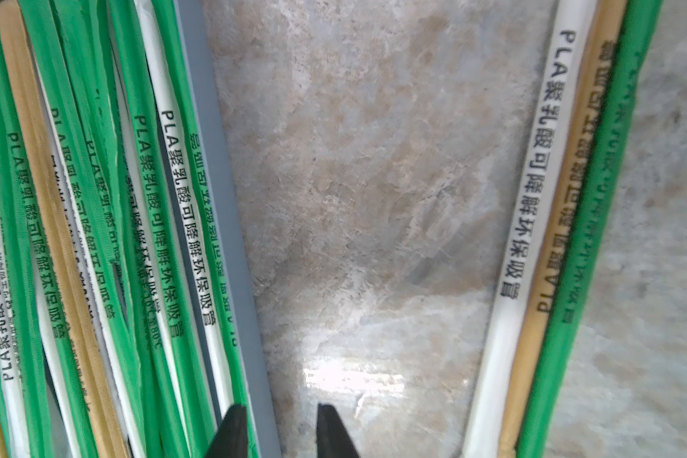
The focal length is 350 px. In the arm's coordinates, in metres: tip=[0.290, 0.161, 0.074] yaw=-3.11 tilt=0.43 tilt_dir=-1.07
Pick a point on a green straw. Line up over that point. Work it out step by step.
Green straw: at (604, 154)
Where the gripper would land: (326, 337)
Gap right in the picture ~ 0.097 m
Gap up in the picture ~ 0.072 m
Picture right, in the arm's axes = (cos(yaw), sin(yaw)) = (cos(-3.11), sin(-3.11)) = (-1.000, -0.032)
Picture up, in the arm's axes = (-sin(yaw), cos(yaw)) = (0.032, -1.000)
Move = gap right * picture right + gap up * picture up = 0.097 * (-1.000, -0.032) + 0.072 * (0.032, -1.000) = (-0.095, -0.075) m
New position = tip + move = (0.290, 0.161) + (-0.095, -0.075) = (0.195, 0.086) m
Length of the move = sqrt((-0.095)**2 + (-0.075)**2) = 0.121 m
Lined up to begin with (within 0.02 m)? 0.121 >= 0.02, so no
